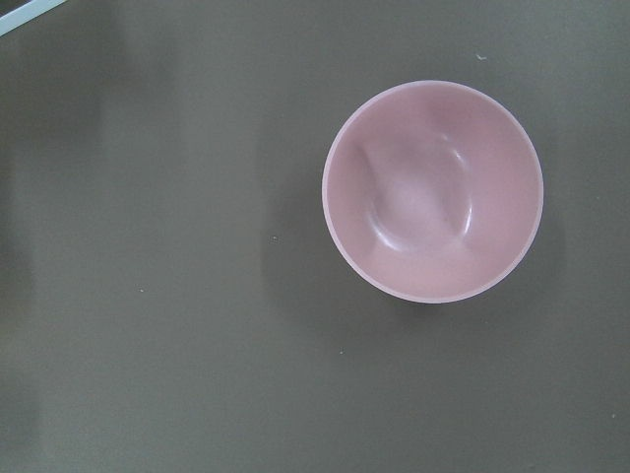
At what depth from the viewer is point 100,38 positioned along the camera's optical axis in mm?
329

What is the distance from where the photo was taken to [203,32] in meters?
0.331

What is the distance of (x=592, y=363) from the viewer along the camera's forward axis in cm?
33.0

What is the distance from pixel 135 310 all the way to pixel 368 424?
0.184 metres

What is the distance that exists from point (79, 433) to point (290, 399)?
0.492 ft

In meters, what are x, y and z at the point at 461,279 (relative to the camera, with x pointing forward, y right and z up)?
(0.294, 0.093, -0.026)

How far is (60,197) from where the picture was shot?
0.325m

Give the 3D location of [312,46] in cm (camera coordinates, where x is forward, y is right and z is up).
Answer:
(33.2, -0.2, 14.0)

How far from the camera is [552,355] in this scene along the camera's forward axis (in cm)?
33.0

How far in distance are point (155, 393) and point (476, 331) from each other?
23.3 centimetres

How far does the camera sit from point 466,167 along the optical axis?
321 mm

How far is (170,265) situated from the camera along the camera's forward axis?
0.325 meters

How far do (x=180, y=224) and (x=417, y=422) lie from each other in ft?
0.722

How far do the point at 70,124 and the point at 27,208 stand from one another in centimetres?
6.7

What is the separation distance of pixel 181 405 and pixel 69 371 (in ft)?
0.271

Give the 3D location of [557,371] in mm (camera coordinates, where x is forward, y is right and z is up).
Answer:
(329, 174, -96)

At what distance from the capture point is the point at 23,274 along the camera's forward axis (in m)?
0.322

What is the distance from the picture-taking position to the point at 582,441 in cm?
32.8
